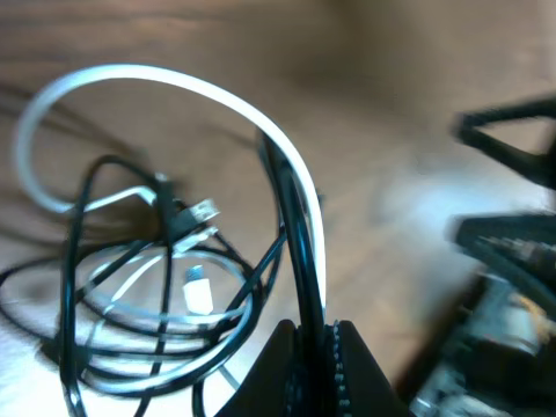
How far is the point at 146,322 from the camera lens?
0.835 ft

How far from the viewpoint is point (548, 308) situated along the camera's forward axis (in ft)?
0.504

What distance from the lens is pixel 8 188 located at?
21.7 centimetres

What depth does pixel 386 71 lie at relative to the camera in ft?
1.301

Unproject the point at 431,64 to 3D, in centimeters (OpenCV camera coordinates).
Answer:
(18.9, -17.8, 44.5)

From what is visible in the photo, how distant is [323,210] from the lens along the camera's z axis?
342 millimetres

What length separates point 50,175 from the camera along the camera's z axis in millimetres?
228

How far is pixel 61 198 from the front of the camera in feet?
0.757

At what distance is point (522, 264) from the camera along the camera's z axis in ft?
0.527

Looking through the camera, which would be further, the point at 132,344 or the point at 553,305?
the point at 132,344

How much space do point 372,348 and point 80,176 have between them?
0.986 ft

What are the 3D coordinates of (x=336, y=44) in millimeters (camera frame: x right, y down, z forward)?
(56, -157, 356)

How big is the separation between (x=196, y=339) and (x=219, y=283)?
43mm

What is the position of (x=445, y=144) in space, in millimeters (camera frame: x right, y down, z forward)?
(212, -82, 457)

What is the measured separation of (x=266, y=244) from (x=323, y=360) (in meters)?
0.225

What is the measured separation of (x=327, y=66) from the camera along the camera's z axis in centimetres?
34.9

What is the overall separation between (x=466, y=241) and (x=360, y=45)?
278 mm

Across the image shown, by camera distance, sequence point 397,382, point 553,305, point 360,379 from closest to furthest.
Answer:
1. point 360,379
2. point 553,305
3. point 397,382

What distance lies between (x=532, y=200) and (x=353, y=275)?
1.486 ft

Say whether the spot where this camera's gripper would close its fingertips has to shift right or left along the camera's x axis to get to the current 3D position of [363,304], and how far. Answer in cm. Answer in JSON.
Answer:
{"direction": "right", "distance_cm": 7.6}

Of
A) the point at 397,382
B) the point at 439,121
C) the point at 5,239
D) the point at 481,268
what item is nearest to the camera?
the point at 5,239

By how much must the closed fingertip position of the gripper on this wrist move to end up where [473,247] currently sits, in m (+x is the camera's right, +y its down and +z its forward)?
(0.080, -0.016, 0.069)

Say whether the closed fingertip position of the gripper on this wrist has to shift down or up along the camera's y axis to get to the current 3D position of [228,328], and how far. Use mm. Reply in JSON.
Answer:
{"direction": "down", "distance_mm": 51}

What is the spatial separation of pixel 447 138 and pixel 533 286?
34.6 cm

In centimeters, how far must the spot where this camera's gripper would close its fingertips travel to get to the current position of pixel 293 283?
22.6

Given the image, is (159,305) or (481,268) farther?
(481,268)

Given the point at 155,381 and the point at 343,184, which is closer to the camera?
the point at 155,381
